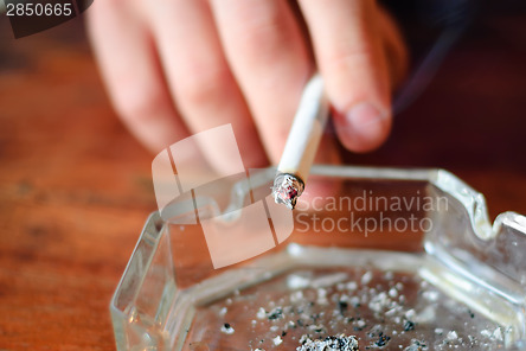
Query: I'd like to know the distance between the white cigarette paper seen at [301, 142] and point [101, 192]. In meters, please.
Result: Just about 0.092 meters.
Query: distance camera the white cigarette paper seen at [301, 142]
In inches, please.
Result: Maybe 10.5 inches.
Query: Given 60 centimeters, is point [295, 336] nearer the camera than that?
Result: yes
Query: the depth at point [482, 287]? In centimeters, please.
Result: The camera is 28.3 centimeters from point [482, 287].
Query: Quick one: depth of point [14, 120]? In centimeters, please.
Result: 37.7 centimeters or so.
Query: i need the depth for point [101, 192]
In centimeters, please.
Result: Roughly 33.4 centimeters.
